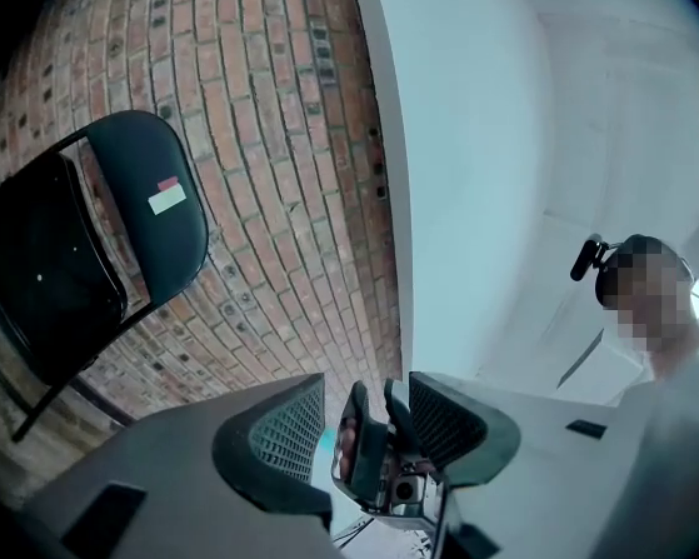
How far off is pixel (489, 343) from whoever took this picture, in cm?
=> 171.7
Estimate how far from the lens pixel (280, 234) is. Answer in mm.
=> 493
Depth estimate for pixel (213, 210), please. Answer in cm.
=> 39.0
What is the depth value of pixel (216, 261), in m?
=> 0.441
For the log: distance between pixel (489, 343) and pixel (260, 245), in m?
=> 2.319
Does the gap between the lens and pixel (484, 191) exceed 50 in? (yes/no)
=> no
